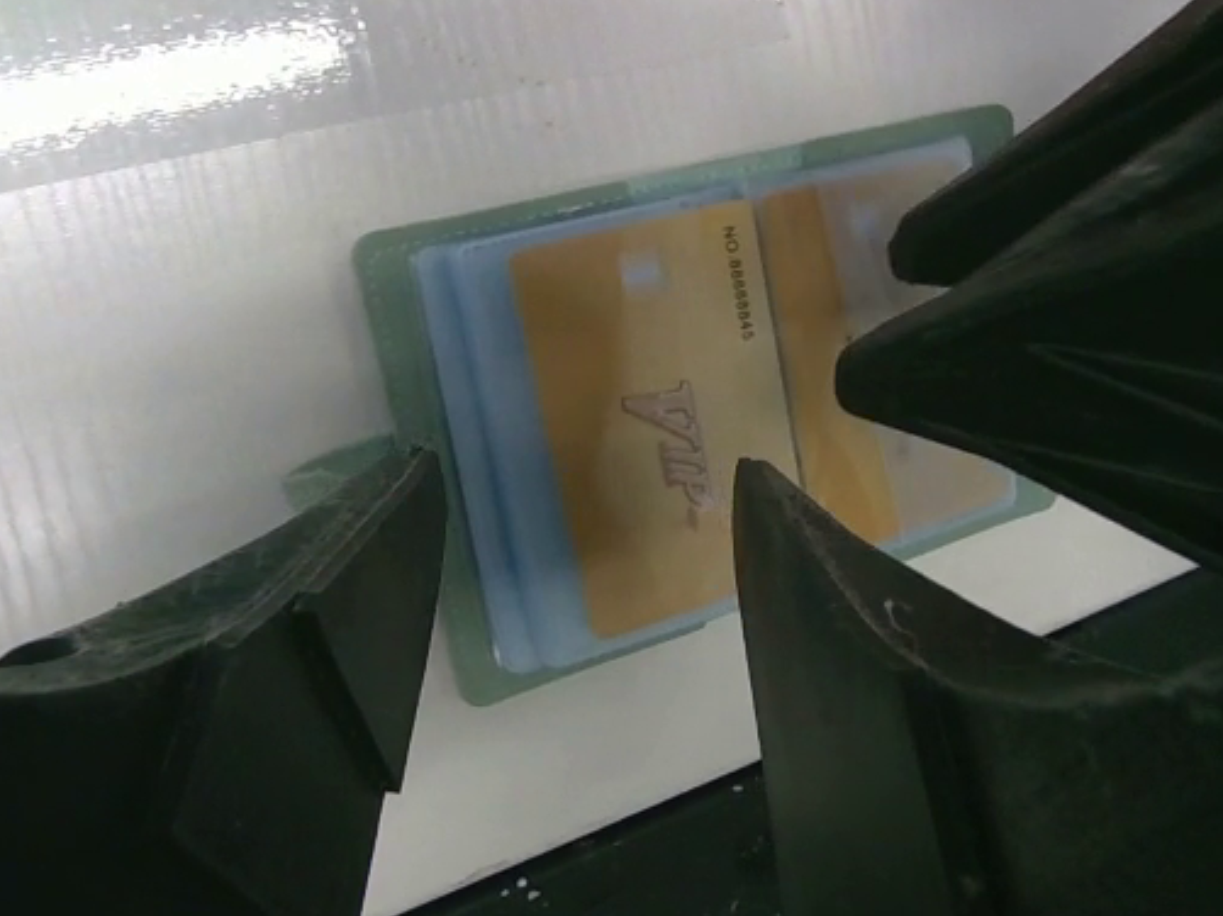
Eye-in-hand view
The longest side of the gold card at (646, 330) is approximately 8.9 cm.
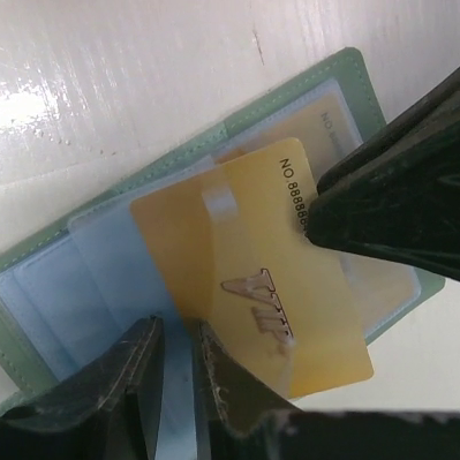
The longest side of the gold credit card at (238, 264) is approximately 8.3 cm.
